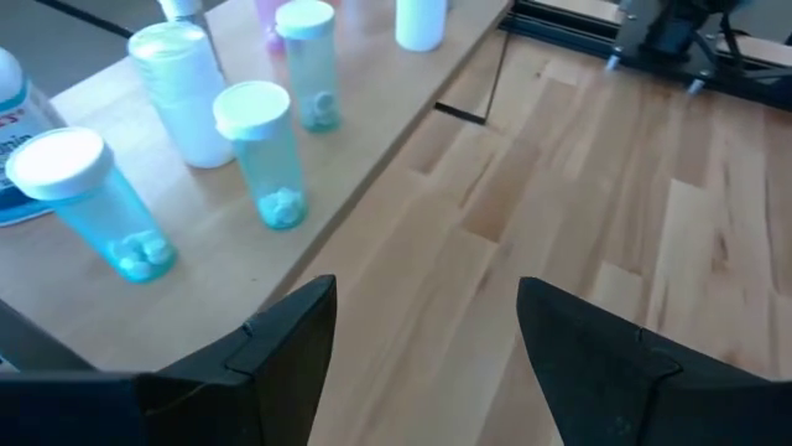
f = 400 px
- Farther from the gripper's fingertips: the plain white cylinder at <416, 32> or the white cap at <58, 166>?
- the plain white cylinder
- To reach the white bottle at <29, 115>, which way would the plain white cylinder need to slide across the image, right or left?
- left
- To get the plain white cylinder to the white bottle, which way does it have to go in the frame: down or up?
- down
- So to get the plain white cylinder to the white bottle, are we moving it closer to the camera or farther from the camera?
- closer
